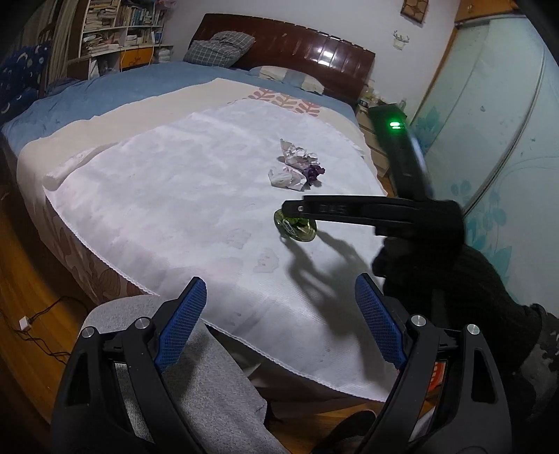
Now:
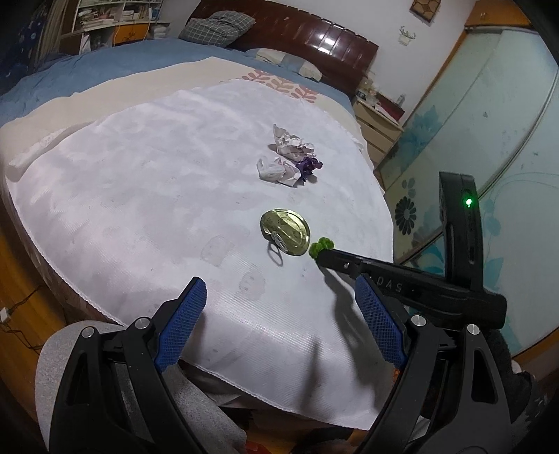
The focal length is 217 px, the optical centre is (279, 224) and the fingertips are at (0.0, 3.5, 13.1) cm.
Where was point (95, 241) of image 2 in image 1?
[135, 235]
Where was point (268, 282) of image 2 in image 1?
[281, 259]
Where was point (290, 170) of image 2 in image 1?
[296, 177]
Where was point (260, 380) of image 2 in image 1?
[276, 342]
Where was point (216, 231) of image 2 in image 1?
[236, 225]
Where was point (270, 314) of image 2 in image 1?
[283, 283]
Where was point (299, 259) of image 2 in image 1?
[307, 244]
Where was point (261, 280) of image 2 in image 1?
[275, 258]
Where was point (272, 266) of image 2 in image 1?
[284, 248]
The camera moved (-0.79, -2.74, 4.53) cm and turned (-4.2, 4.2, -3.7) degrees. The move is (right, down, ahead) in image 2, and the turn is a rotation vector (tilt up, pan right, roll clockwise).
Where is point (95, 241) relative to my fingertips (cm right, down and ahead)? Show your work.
In image 1: (135, 235)
Lens distortion: too large to triangulate
Estimated depth ~ 12.8 cm
Right of the camera ~ -15.0 cm
Down from the camera ~ 1.4 cm
Offset = (right, down, depth) - fingertips = (-15.0, 1.4, 12.8) - (0.0, 3.5, 13.1) = (-15.0, -2.1, -0.3) cm
Would closing now pinch that exact spot? no
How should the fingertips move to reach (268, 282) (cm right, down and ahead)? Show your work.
In image 1: (281, 259)
Lens distortion: small
Corrected for the turn = (281, 259) rotated by (4.2, -4.2, 3.7) degrees = (263, 242)
Shift in y = 242 - 282 = -40 px
Pixels from centre = 242 - 224 = 18 px
Depth = (focal length * move down - pixels from centre * move ahead) / shift = (217 * (-2.74) - 18 * 4.53) / (-40) = (-594.58 - 81.54) / (-40) = -676.12 / (-40) = 16.9 cm
Right of the camera = (x - centre x) * depth / focal length = (268 - 279) * 16.9 / 217 = -0.9 cm
Down from the camera = (y - centre y) * depth / focal length = (282 - 224) * 16.9 / 217 = 4.5 cm
Offset = (right, down, depth) - fingertips = (-0.9, 4.5, 16.9) - (0.0, 3.5, 13.1) = (-0.9, 1.0, 3.8) cm
Would closing now pinch that exact spot? no
